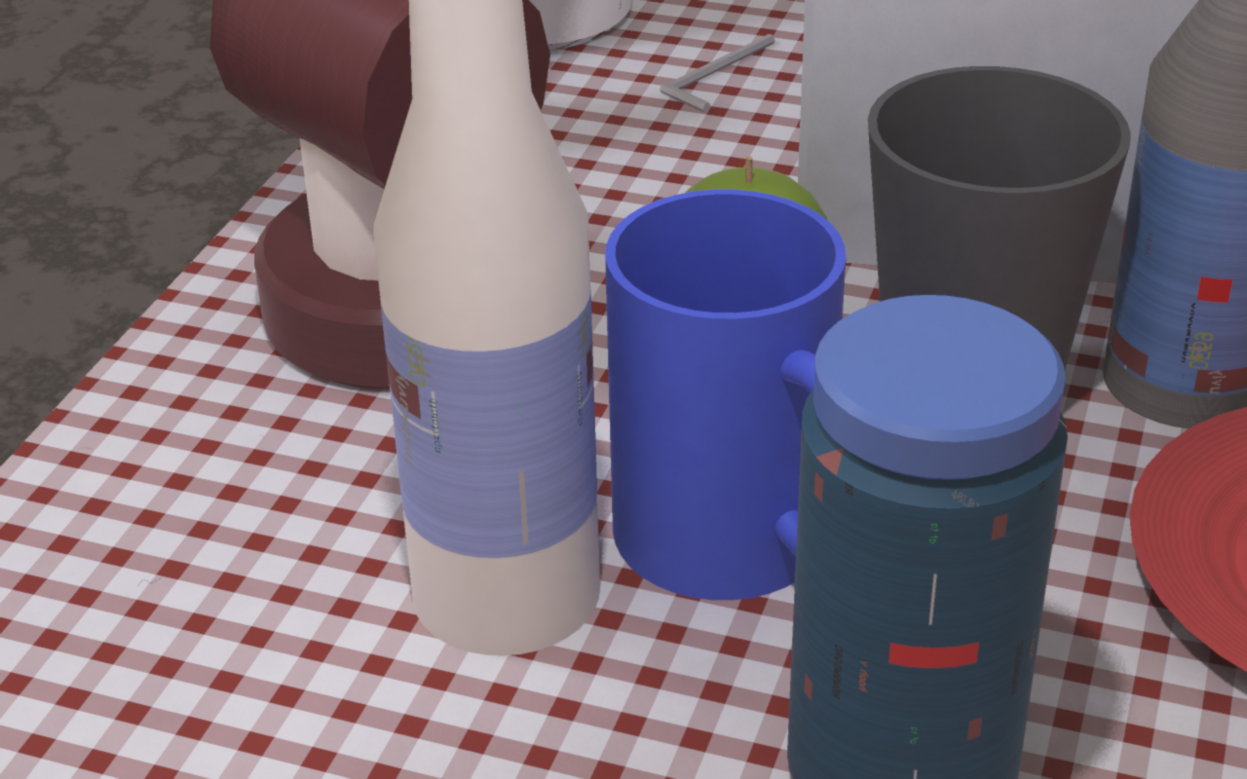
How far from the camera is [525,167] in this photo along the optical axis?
53.2 cm

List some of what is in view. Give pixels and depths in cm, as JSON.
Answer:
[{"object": "jar", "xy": [923, 541], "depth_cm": 48.2}, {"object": "hex key", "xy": [708, 70], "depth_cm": 92.0}]

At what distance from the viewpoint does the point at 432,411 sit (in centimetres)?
56.6

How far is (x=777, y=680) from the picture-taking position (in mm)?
607

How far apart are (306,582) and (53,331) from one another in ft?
6.015

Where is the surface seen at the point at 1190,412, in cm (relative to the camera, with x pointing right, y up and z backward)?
(19.8, -0.8, -69.9)

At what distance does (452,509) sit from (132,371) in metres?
0.209

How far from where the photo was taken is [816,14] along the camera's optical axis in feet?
2.403

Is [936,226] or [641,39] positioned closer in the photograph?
[936,226]

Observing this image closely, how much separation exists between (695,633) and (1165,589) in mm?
145

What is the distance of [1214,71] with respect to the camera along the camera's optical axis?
2.075ft

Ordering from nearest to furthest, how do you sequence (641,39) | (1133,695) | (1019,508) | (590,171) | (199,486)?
(1019,508) → (1133,695) → (199,486) → (590,171) → (641,39)

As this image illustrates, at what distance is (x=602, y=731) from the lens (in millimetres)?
591

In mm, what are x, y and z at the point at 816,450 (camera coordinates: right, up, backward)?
(48, -15, -493)

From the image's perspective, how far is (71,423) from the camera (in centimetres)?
71.7

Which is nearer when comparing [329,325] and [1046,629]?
[1046,629]

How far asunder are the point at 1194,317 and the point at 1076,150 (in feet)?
0.228

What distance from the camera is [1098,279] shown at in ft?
2.554
